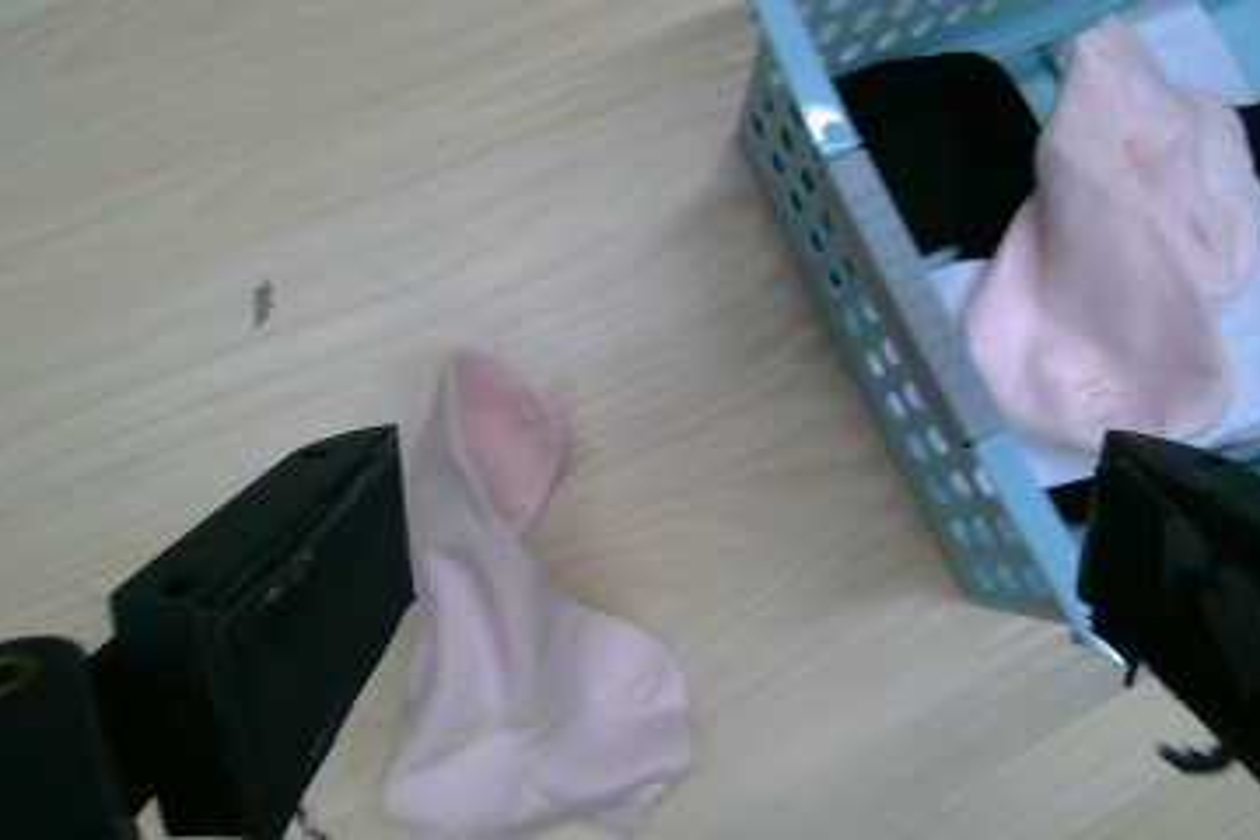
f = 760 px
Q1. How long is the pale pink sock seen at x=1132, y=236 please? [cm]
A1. I'd say 12.6 centimeters.

